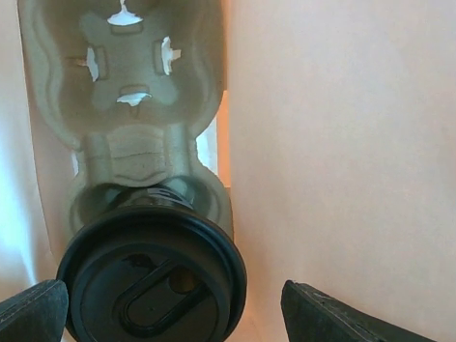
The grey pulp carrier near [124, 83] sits 106 mm from the gripper's fingertips.
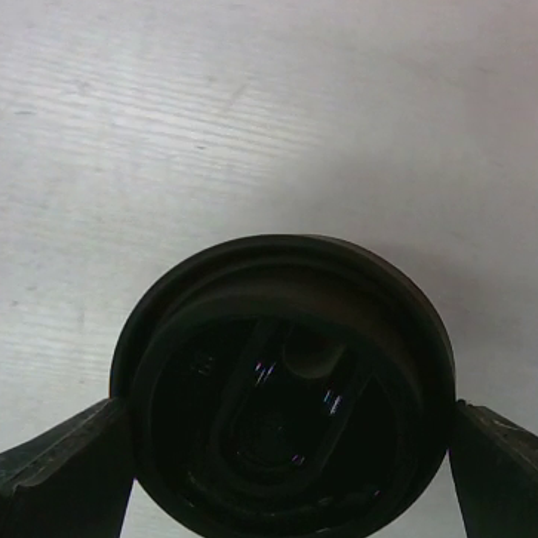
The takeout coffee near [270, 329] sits 21 mm from the gripper's fingertips.
